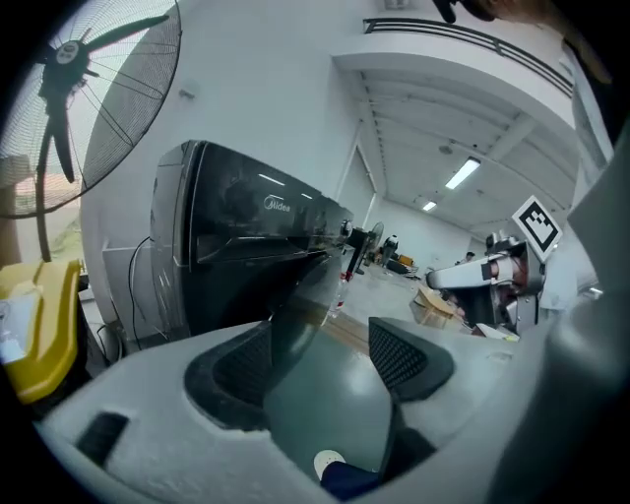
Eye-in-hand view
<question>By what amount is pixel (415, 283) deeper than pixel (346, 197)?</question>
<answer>In this image, pixel (415, 283) is behind pixel (346, 197) by roughly 1.82 meters.</answer>
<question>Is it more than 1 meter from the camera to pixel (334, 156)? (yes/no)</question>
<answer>Yes.</answer>
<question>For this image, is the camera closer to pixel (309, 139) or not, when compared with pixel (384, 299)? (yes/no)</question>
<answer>Yes.</answer>
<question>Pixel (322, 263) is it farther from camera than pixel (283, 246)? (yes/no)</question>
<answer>Yes.</answer>
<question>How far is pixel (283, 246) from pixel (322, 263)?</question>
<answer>As the crow flies, pixel (283, 246) to pixel (322, 263) is 0.14 meters.</answer>
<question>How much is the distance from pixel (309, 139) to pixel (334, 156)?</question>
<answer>Pixel (309, 139) and pixel (334, 156) are 0.56 meters apart.</answer>
